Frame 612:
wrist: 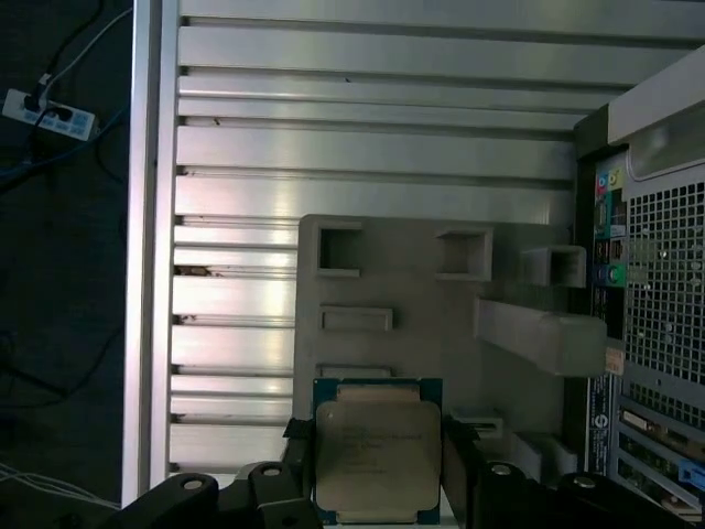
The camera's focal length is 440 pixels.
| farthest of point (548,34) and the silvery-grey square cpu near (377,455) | point (548,34) |
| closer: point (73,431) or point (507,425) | point (507,425) |
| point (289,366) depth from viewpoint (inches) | 13.7 |
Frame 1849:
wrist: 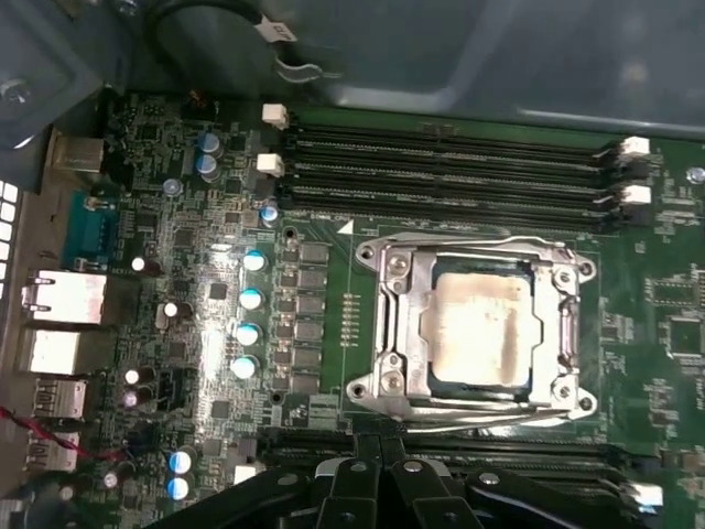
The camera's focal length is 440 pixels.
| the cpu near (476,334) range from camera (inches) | 6.9 |
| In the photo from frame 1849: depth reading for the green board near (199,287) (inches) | 7.0 |
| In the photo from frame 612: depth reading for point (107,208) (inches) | 44.9 |
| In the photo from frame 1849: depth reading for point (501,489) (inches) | 4.1 |
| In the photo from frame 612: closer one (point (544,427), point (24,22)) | point (544,427) |
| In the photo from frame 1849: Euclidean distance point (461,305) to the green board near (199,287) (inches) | 4.2 |
